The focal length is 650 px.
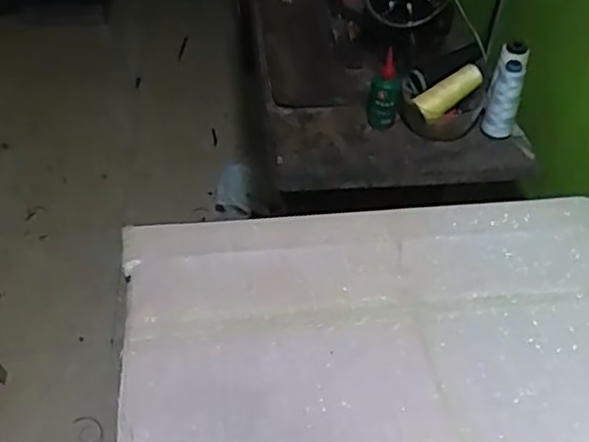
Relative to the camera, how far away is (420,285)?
762 mm

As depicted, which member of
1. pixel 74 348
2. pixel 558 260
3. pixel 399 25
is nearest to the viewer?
pixel 558 260

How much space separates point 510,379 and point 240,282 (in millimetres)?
323

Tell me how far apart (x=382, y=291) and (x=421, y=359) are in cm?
10.0

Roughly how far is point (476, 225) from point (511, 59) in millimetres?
281

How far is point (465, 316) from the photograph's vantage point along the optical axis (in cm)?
73.2

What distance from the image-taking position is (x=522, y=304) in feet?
2.43

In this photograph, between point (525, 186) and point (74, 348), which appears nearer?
point (525, 186)

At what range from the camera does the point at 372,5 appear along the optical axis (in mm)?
1026

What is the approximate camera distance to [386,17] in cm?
104.8

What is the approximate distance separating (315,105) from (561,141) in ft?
1.24

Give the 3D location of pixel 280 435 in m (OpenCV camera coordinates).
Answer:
(-0.013, 0.209, 0.620)

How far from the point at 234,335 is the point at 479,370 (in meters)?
0.27

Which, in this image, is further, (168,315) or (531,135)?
(531,135)

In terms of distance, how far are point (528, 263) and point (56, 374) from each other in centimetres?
124.3

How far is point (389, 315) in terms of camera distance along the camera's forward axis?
739mm

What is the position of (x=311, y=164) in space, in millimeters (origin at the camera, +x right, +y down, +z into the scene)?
(25, -77, 908)

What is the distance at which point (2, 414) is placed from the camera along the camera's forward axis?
147.5 centimetres

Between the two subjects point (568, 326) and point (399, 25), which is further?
point (399, 25)

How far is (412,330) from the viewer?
725mm

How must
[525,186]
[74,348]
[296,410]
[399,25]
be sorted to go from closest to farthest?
1. [296,410]
2. [525,186]
3. [399,25]
4. [74,348]

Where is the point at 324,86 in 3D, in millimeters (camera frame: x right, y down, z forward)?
(49, -211, 1041)

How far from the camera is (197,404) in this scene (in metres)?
0.65
